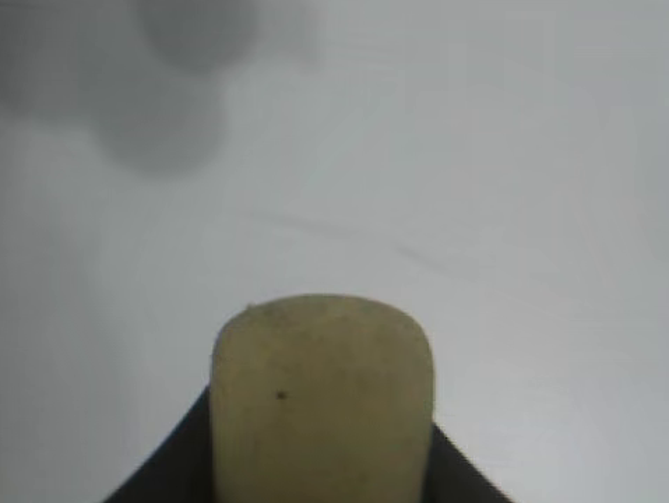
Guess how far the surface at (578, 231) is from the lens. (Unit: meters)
roughly 0.292 m
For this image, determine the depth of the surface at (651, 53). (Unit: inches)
roughly 11.5 in
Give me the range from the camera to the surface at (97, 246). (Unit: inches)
roughly 11.1 in
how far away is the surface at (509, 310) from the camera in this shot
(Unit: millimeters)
roughly 291 mm
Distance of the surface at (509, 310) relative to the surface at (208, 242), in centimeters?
roughly 12.3 cm
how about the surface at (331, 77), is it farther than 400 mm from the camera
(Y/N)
N
